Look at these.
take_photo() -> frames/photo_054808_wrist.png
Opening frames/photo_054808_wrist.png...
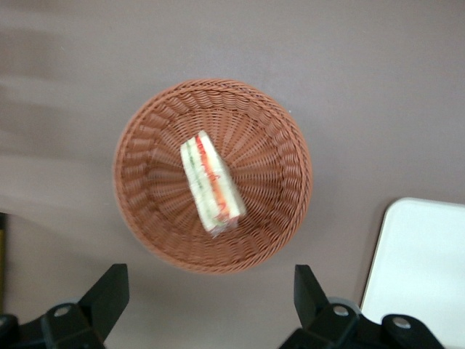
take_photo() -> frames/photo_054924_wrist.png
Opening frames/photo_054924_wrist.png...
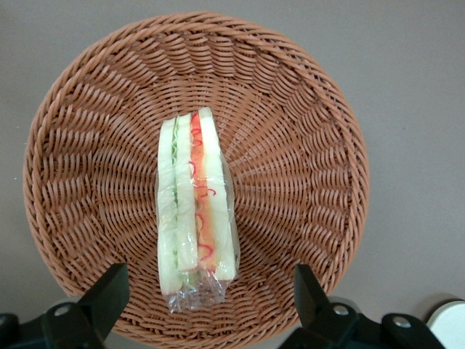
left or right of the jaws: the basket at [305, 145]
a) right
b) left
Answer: a
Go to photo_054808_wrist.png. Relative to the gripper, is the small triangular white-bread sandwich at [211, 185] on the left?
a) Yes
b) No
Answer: a
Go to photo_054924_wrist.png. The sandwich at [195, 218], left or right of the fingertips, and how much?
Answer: left 0.013 m
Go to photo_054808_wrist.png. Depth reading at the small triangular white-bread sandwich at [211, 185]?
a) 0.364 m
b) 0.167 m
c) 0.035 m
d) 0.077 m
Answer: a
